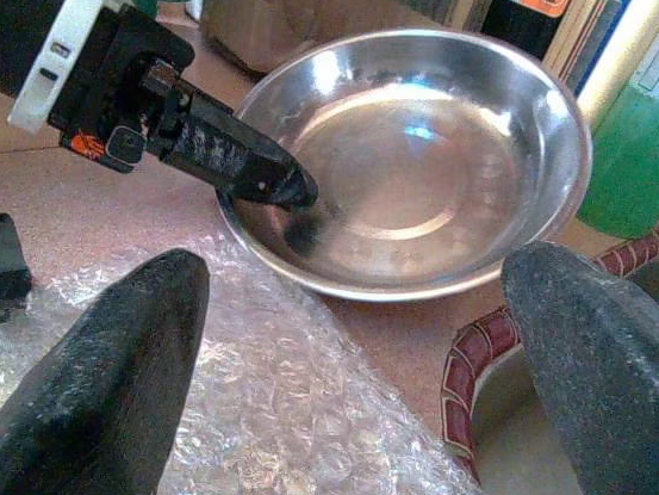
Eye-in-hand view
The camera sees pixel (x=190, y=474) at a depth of 11.9 centimeters.
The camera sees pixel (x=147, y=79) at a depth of 17.6 centimeters.
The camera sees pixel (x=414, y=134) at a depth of 24.2 centimeters.
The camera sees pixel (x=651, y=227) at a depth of 30.0 centimeters.
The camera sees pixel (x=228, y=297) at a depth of 17.4 centimeters.
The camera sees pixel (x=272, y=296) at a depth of 18.0 centimeters.
